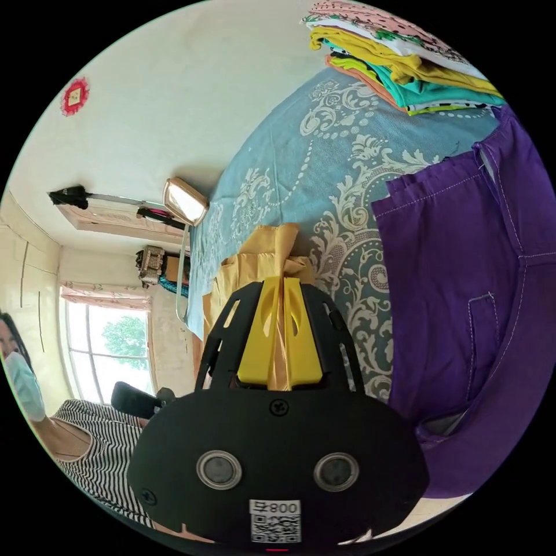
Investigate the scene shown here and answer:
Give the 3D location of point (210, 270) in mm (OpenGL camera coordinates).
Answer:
(-357, 68, -821)

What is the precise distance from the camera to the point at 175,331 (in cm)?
305.5

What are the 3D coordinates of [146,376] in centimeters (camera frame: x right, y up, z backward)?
(-302.1, -213.7, -262.2)

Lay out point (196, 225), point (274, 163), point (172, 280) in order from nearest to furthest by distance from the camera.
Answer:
point (274, 163) → point (196, 225) → point (172, 280)

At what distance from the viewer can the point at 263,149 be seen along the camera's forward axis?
0.487m

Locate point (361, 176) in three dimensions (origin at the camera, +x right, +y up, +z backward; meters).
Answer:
(0.132, 0.167, -0.203)

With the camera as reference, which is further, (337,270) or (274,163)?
(274,163)

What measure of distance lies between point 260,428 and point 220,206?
3.066 ft

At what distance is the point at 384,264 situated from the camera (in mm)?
181

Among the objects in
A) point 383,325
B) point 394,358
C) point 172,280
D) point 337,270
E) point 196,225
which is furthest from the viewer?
point 172,280

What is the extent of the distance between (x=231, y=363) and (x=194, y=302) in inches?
46.57

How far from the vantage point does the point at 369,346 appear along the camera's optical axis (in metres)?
0.184

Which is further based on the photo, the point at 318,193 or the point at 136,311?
the point at 136,311

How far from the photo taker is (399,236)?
5.91 inches

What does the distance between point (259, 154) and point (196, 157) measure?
0.539 metres

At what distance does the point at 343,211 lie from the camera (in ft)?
0.764

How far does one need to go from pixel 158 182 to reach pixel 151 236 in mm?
1454

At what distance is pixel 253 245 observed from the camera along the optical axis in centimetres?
40.2

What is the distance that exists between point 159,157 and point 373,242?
3.940 ft

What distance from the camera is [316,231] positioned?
27.9cm

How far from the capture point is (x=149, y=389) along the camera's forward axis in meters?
2.585

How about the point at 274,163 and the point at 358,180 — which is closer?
the point at 358,180

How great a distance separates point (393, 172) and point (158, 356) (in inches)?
162.77
